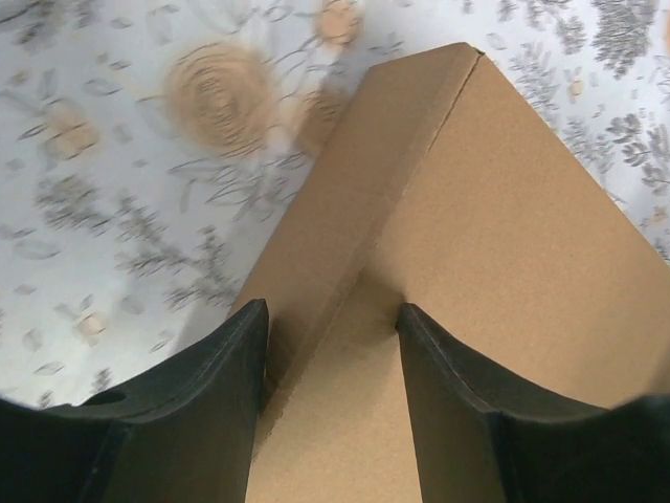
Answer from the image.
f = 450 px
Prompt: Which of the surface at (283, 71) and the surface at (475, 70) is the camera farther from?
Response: The surface at (283, 71)

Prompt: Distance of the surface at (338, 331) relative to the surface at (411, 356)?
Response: 2.4 centimeters

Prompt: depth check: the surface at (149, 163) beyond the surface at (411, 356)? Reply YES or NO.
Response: YES

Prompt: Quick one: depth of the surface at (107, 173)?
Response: 15.3 centimeters

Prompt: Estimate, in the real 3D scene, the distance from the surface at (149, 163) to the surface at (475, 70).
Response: 11.3 centimeters

